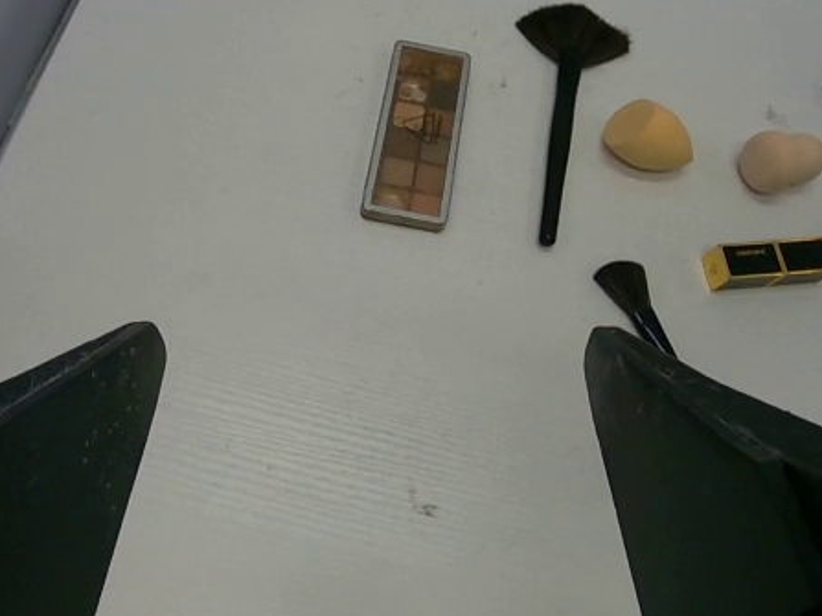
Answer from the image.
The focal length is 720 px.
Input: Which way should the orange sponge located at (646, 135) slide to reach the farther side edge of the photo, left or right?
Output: left
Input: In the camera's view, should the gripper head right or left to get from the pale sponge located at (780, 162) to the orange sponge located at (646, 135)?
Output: left
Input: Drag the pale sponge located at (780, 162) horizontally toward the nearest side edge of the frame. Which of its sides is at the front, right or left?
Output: right
